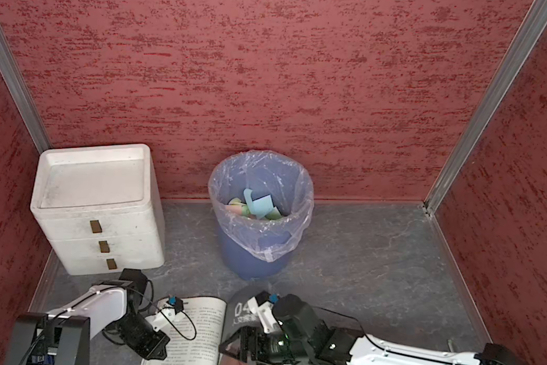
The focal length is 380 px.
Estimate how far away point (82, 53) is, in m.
0.898
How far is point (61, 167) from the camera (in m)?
0.973
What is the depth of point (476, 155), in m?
1.057
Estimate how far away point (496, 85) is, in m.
0.936
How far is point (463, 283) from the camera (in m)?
1.106
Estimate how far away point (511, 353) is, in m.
0.467
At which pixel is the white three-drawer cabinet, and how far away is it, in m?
(101, 207), 0.876 m
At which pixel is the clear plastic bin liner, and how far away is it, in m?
(280, 180), 0.992 m
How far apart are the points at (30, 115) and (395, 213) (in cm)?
109.9
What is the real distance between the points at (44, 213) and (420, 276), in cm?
99.2
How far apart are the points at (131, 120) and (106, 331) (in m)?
0.582
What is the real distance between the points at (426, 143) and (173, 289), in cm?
84.0
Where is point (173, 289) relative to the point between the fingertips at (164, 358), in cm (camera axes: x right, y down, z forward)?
0.0, -14.4, 13.2
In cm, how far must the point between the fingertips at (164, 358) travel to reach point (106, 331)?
19.9
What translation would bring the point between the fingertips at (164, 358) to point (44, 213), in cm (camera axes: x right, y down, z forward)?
-27.2, -34.1, -2.6
